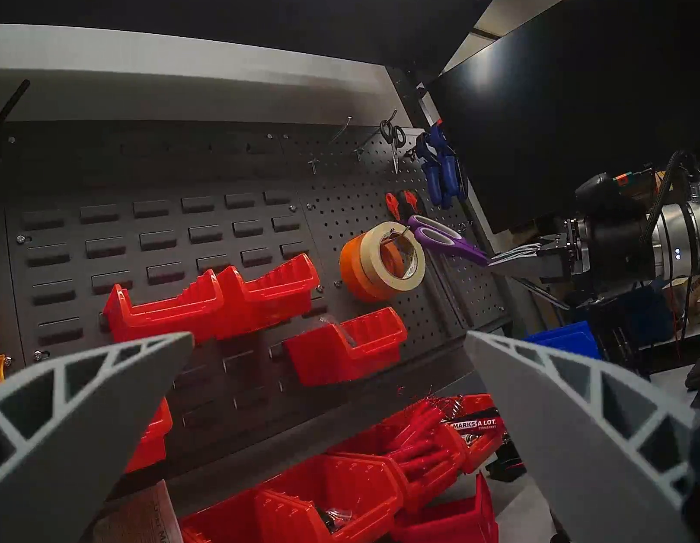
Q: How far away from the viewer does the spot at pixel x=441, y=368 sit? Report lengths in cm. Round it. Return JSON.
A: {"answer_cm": 82}
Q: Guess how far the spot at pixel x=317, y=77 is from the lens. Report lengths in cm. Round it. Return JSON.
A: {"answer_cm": 106}
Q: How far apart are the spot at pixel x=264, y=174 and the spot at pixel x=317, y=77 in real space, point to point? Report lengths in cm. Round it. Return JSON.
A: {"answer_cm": 48}
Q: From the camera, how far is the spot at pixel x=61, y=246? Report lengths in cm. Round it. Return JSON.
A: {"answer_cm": 51}
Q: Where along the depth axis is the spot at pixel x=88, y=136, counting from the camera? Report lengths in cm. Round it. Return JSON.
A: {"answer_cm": 57}
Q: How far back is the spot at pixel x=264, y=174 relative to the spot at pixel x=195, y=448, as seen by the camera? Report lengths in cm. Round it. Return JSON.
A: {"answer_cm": 20}
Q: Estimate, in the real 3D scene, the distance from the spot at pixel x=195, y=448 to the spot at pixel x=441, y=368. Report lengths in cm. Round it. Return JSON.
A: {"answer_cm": 47}
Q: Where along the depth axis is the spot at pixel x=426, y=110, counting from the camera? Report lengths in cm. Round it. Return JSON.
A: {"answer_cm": 110}
